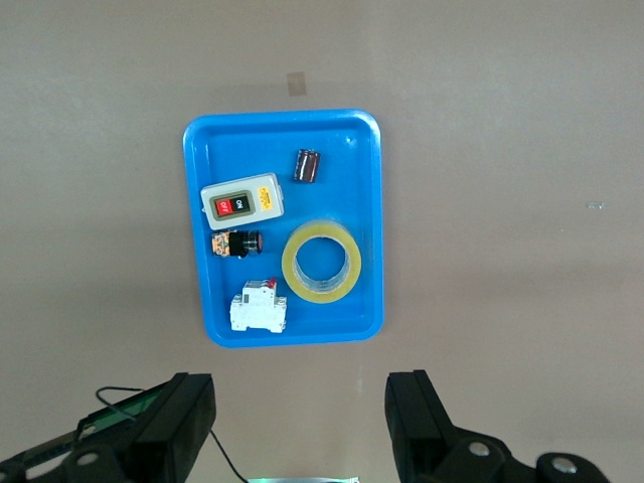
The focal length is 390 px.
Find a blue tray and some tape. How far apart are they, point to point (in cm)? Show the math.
Blue tray: pixel (226, 146), depth ~ 54.2 cm
Tape: pixel (329, 291), depth ~ 54.9 cm
Gap across the image ~ 24.8 cm
Depth gap = 54.9 - 54.2 = 0.7 cm
Total distance = sqrt(gap across the image**2 + depth gap**2) = sqrt(24.8**2 + 0.7**2) = 24.8 cm
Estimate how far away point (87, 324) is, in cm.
59.3
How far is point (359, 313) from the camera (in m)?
0.60
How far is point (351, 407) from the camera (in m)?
0.64
